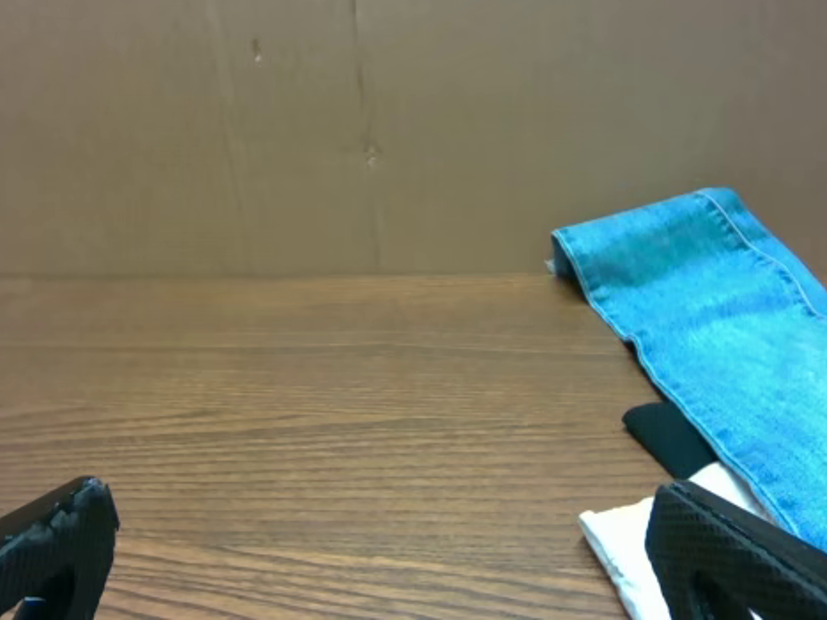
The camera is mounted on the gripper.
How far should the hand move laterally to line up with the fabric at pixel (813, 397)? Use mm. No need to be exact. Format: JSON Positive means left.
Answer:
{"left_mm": -255}
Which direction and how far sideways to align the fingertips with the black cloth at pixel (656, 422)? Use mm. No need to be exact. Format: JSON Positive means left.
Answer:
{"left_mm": -177}
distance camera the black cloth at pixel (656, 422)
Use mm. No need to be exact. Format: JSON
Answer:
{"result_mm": 371}
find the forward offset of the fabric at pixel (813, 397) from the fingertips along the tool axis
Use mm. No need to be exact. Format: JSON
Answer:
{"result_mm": 213}
